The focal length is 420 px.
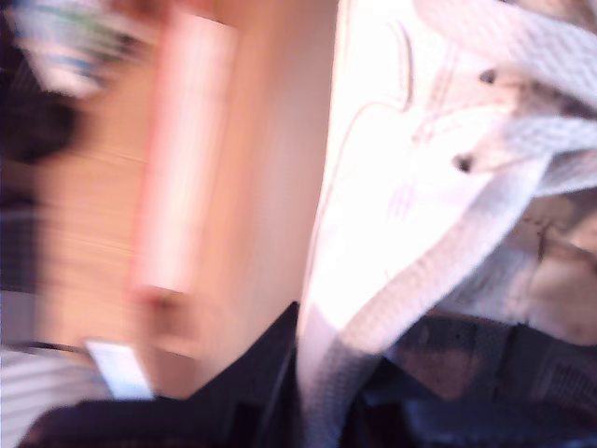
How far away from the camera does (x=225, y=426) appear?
0.175 feet

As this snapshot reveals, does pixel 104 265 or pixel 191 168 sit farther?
pixel 104 265

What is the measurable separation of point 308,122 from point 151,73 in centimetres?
34.7

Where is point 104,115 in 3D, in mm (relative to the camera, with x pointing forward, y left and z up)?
(610, 285, 156)

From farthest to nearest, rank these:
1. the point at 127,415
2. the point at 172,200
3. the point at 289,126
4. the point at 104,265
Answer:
the point at 104,265, the point at 172,200, the point at 289,126, the point at 127,415

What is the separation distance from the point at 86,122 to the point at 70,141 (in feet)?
0.116

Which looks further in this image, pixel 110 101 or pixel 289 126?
pixel 110 101

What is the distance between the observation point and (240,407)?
6.2 centimetres

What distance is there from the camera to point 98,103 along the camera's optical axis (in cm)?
61.9

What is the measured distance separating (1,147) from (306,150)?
21.51 inches

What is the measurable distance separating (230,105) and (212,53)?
70 millimetres

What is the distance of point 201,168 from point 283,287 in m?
0.208

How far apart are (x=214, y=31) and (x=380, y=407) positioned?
1.565 feet

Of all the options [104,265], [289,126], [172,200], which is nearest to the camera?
[289,126]

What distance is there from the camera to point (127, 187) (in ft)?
1.882

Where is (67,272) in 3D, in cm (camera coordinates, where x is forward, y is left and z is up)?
(60.6, 33.6, -6.8)

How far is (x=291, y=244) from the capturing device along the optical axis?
0.320 meters

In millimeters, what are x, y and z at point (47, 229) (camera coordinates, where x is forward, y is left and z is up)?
(624, 376, -8)

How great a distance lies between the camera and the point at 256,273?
12.74 inches

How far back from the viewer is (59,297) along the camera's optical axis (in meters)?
0.607

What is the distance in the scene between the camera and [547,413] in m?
0.055

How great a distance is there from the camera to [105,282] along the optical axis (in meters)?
0.574

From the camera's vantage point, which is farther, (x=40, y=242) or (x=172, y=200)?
(x=40, y=242)
